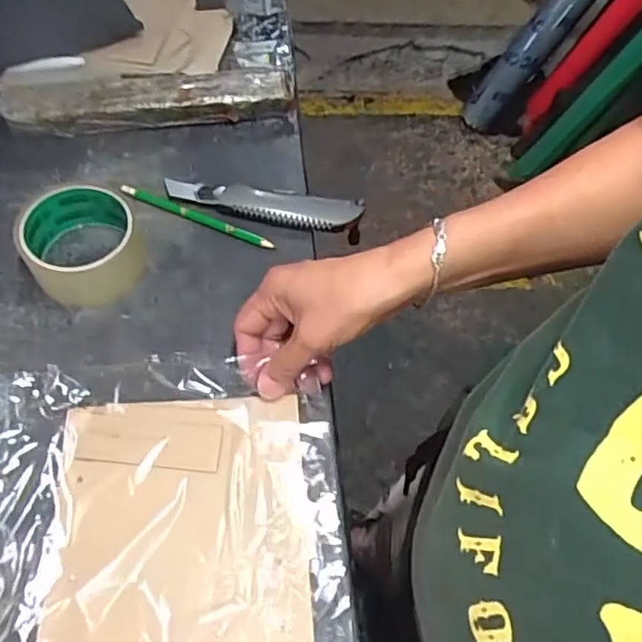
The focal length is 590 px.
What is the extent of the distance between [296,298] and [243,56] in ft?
1.339

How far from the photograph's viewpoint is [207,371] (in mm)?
435

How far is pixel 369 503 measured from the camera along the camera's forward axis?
4.164 ft

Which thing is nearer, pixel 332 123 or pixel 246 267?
pixel 246 267

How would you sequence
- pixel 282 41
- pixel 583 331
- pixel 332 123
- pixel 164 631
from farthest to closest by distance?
pixel 332 123, pixel 282 41, pixel 164 631, pixel 583 331

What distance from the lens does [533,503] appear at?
24.7cm

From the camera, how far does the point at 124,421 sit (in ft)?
1.381

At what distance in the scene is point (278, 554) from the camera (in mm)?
388

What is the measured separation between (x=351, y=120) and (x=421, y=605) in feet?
5.970

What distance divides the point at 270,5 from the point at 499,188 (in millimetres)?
1289

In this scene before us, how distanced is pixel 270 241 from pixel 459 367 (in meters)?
0.998

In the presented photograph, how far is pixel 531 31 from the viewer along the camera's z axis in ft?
5.629

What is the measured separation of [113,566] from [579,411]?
0.982ft

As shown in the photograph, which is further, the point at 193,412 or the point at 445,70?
the point at 445,70

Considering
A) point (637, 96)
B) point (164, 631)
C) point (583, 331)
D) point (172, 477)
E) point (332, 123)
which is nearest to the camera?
point (583, 331)

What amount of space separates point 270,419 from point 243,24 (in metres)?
0.520

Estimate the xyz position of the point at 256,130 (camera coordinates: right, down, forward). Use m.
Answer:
(-0.065, -0.193, 0.599)

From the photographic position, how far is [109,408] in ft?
1.395

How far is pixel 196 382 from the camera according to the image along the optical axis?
1.417 ft

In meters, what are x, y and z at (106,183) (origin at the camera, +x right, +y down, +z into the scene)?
(-0.199, -0.127, 0.545)

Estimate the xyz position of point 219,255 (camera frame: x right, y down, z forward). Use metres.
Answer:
(-0.089, -0.058, 0.518)

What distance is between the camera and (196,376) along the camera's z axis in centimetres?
43.3
